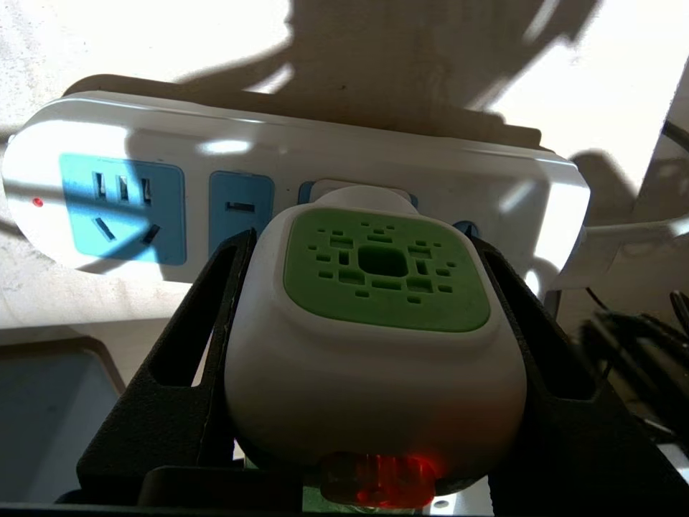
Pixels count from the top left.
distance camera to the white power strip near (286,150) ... 125 mm.
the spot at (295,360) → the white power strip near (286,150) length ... 70 mm.
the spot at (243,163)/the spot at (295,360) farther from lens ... The spot at (243,163).
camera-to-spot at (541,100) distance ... 166 mm.
